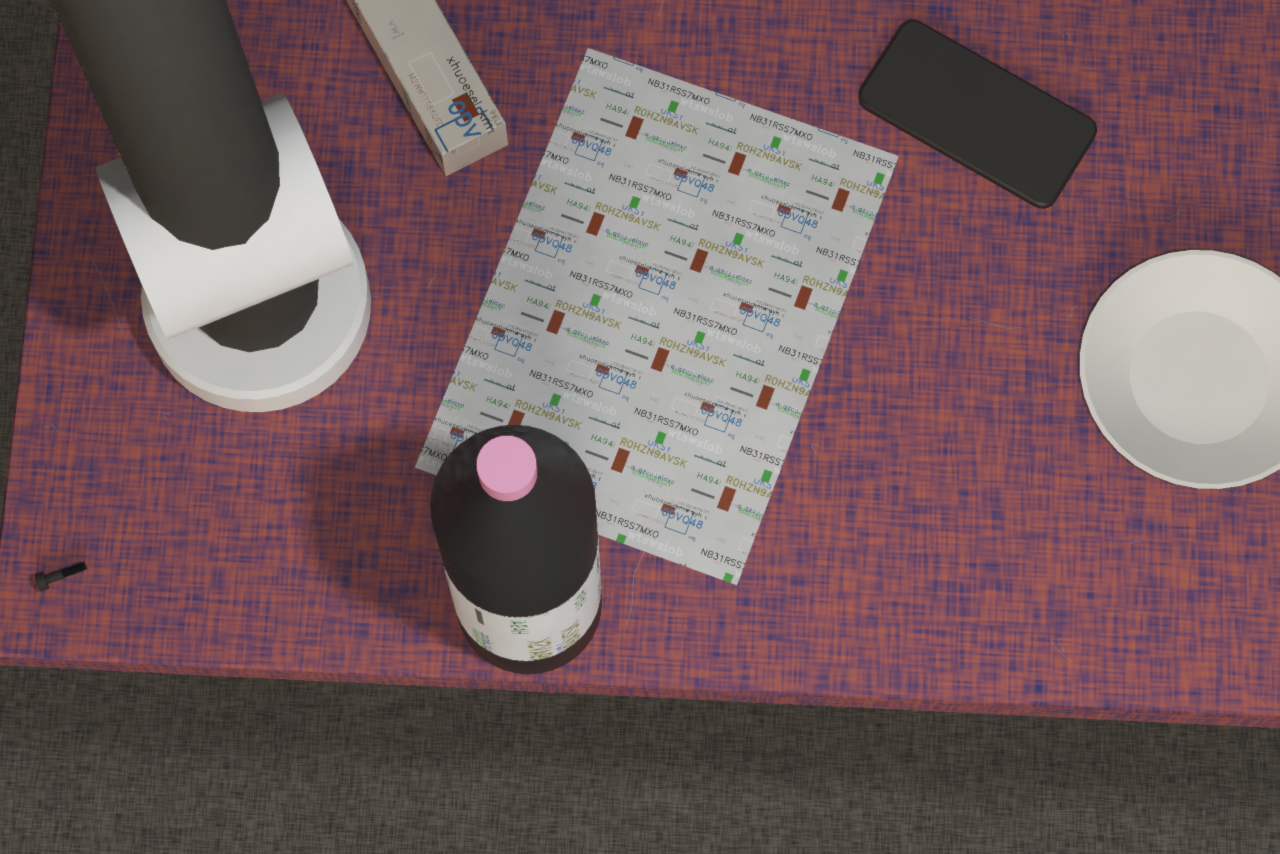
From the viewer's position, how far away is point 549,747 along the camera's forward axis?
99.99 inches

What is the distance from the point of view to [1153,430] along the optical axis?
1830 mm

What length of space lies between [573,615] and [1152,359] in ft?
1.357

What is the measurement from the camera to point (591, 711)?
2548 mm

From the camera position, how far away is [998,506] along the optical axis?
1.823m

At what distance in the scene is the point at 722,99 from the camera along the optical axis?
1898mm

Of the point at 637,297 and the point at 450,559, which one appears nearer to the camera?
the point at 450,559

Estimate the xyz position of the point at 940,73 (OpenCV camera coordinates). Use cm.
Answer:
(19.0, -22.4, 189.4)

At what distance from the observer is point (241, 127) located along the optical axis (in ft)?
5.160

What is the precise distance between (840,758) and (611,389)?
780 millimetres

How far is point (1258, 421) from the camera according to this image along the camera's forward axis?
1832 mm

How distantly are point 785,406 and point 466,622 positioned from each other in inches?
10.04

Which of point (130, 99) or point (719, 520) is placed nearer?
point (130, 99)

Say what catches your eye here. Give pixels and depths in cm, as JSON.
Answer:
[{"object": "plate", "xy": [1189, 368], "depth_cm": 184.3}]

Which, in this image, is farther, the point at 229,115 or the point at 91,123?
the point at 91,123

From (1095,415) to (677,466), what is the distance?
0.840ft

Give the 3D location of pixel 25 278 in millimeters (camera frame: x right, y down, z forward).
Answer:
(-547, -132, 2659)

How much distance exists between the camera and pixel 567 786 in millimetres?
2530
